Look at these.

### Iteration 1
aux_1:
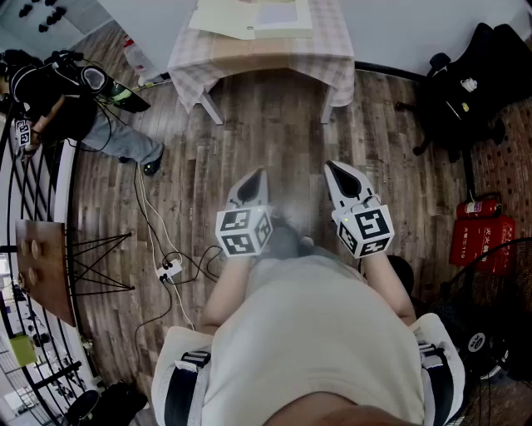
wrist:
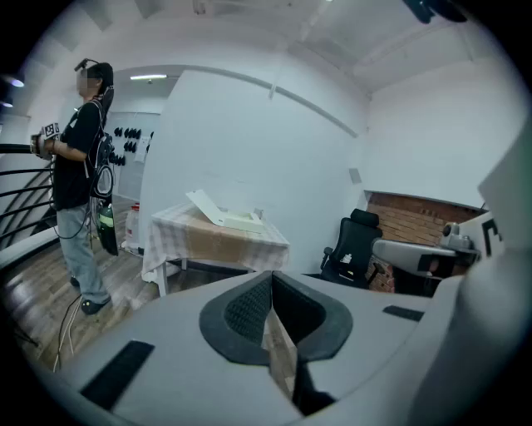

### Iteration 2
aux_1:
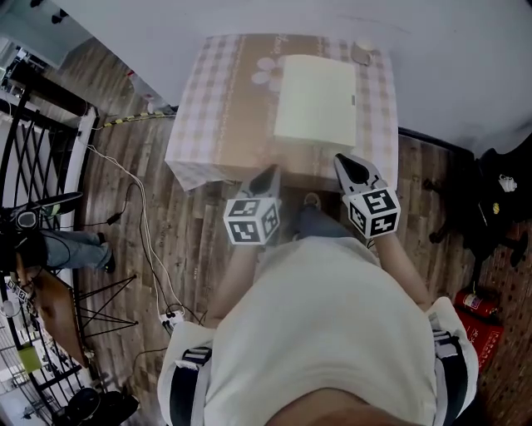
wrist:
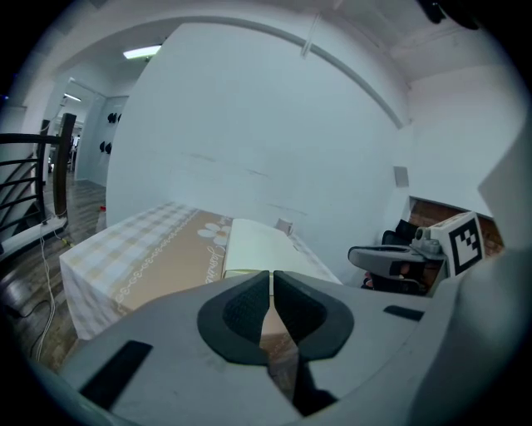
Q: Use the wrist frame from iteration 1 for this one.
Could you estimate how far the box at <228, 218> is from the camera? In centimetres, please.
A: 72.1 cm
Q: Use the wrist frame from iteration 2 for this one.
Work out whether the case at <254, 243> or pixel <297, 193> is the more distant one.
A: Pixel <297, 193>
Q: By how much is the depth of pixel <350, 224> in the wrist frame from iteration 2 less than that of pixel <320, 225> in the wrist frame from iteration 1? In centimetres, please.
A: 58.2 cm
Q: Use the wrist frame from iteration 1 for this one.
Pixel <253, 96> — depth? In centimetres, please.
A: 103.2 cm
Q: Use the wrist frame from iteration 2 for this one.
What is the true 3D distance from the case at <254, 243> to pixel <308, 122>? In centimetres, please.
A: 77.8 cm
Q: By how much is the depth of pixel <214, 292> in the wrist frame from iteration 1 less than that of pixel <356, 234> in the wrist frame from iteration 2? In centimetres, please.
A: 91.7 cm
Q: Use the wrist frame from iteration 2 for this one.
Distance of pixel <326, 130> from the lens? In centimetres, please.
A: 70.3 cm
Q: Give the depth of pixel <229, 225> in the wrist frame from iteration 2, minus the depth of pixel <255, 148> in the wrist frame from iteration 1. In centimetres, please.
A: -55.8 cm
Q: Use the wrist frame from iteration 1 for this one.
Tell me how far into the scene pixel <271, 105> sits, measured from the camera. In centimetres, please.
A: 109.7 cm
